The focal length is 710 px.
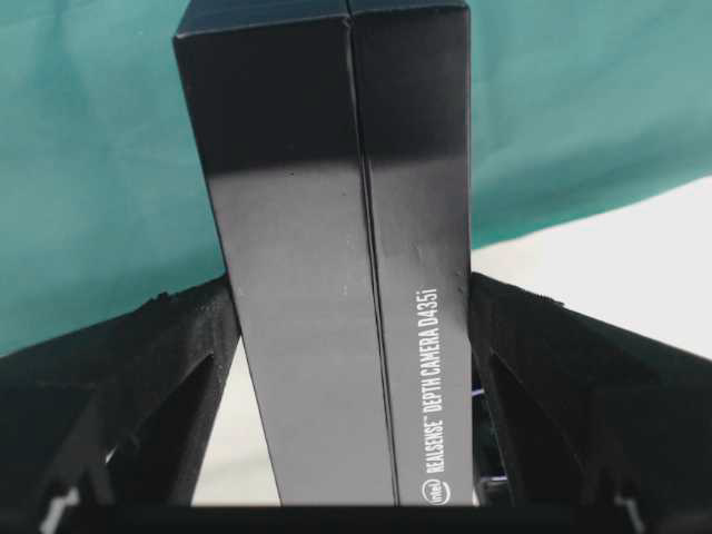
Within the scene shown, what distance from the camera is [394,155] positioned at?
135mm

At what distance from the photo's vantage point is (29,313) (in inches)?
21.01

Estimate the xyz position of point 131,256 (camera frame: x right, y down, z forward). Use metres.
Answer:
(-0.156, -0.004, 0.521)

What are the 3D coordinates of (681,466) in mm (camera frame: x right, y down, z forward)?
(41, 25, 86)

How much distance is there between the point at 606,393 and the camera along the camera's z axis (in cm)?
9.1

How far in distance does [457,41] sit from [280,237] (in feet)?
0.169

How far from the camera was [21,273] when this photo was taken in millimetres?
515

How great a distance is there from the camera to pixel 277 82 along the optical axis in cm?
12.5

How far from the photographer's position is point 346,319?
6.15 inches

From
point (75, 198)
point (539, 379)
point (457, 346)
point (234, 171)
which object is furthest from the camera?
point (75, 198)

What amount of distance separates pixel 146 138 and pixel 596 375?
0.427 meters

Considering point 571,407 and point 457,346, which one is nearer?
point 571,407

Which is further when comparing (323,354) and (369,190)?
(323,354)

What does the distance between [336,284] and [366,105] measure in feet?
0.133

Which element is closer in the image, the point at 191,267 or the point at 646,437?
the point at 646,437

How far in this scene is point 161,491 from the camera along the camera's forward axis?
0.406 ft

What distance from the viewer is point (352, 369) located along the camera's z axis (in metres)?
0.163

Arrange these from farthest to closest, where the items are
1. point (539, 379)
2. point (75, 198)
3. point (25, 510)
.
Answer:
point (75, 198) → point (539, 379) → point (25, 510)

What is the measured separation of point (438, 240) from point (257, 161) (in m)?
0.041

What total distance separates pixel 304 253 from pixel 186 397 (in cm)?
3.7

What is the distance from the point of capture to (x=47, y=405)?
9.2 centimetres

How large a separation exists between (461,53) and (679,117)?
0.482 meters

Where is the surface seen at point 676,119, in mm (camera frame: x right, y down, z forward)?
(254, -109, 539)
